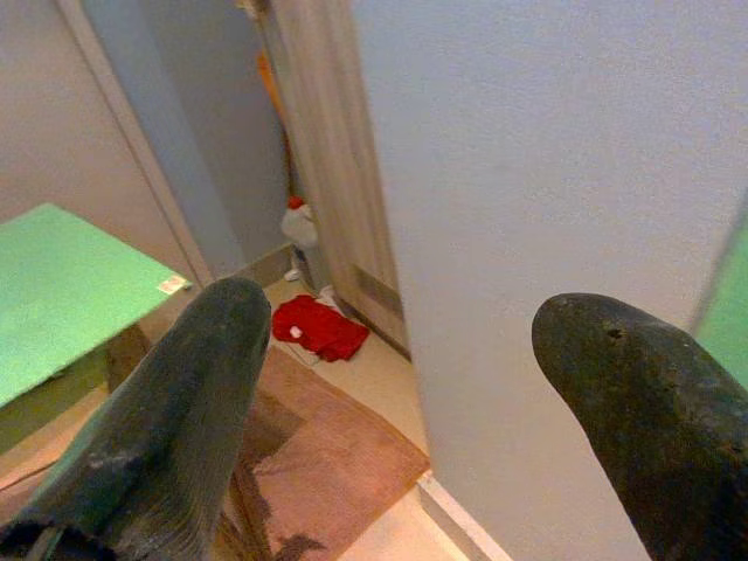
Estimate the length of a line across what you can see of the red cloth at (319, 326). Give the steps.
Real size ≈ 12.4 cm
Edge pixels: (307, 351), (330, 306)
Size in the image = sqrt((330 - 307)^2 + (351 - 306)^2) = 51 px
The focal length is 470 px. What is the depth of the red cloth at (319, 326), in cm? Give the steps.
Depth = focal length * real size / size in the image = 470 * 12.4 / 51 = 114.3 cm
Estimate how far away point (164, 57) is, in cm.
99.4
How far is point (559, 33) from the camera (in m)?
0.246
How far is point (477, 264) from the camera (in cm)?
39.6
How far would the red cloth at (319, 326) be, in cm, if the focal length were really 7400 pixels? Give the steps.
Depth = focal length * real size / size in the image = 7400 * 12.4 / 51 = 1799.2 cm
